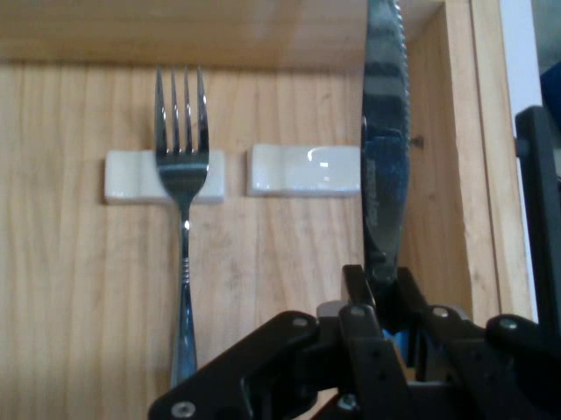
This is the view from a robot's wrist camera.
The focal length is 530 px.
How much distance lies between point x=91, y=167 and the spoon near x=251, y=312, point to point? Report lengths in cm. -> The camera can't see the spoon from here.
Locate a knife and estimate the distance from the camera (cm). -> x=385, y=149, 17.1 cm
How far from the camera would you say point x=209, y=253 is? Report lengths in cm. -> Somewhere near 35.0 cm.
